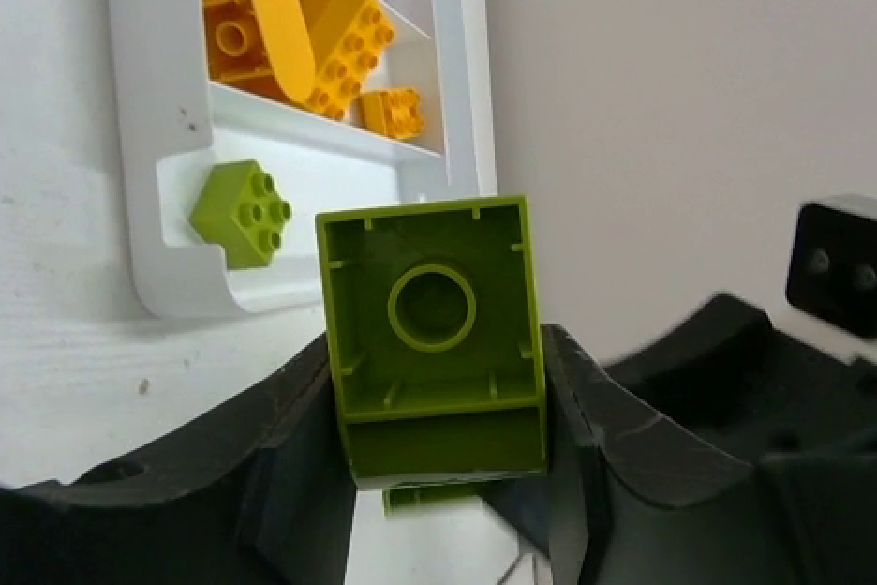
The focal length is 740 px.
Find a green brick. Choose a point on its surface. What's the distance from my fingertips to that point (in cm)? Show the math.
Where the fingertips would meet: at (462, 336), depth ≈ 14.9 cm
Green brick: at (431, 297), depth ≈ 12.3 cm
Ahead = object depth − fingertip depth = 12.3 − 14.9 = -2.6 cm
Right of the fingertips ≈ -0.4 cm
Down from the fingertips ≈ -0.9 cm
Total distance = √(ahead² + right² + down²) = √((-2.6)² + (-0.4)² + (-0.9)²) = 2.8 cm
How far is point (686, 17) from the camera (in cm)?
83.3
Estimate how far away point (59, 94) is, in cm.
22.8
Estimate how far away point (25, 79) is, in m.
0.22
